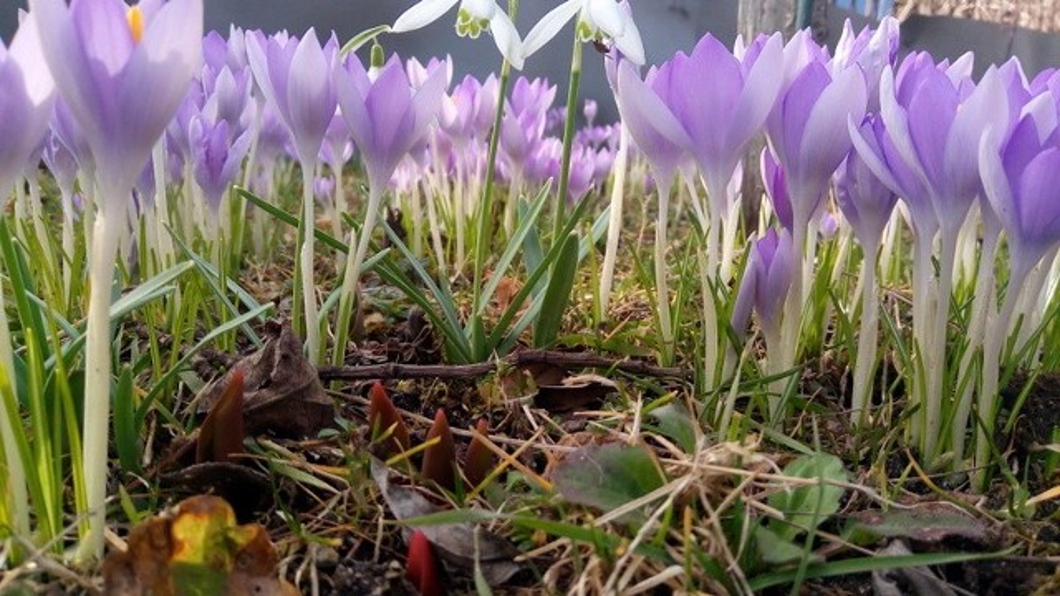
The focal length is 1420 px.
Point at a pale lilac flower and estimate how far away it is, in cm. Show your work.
Location: (814, 133)
Endpoints: (790, 227), (827, 70)
Size in the image = sqrt((827 - 790)^2 + (227 - 70)^2) = 161 px
Real size ≈ 4.2 cm
Distance from the camera = focal length * real size / size in the image = 1420 * 4.2 / 161 = 37.0 cm
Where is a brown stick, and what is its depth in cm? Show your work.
Location: (499, 363)
Endpoints: (320, 373), (688, 370)
Size in the image = sqrt((688 - 320)^2 + (373 - 370)^2) = 368 px
Real size ≈ 10.5 cm
Distance from the camera = focal length * real size / size in the image = 1420 * 10.5 / 368 = 40.5 cm
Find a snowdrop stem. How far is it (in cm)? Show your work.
Location: (489, 199)
Endpoints: (472, 351), (505, 60)
Size in the image = sqrt((505 - 472)^2 + (351 - 60)^2) = 293 px
Real size ≈ 9.1 cm
Distance from the camera = focal length * real size / size in the image = 1420 * 9.1 / 293 = 44.1 cm
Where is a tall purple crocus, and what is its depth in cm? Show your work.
Location: (307, 124)
Endpoints: (293, 38), (313, 360)
Size in the image = sqrt((313 - 293)^2 + (360 - 38)^2) = 323 px
Real size ≈ 8.7 cm
Distance from the camera = focal length * real size / size in the image = 1420 * 8.7 / 323 = 38.2 cm
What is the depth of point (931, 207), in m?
0.36
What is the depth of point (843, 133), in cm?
36.1
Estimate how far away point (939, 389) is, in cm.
37.2
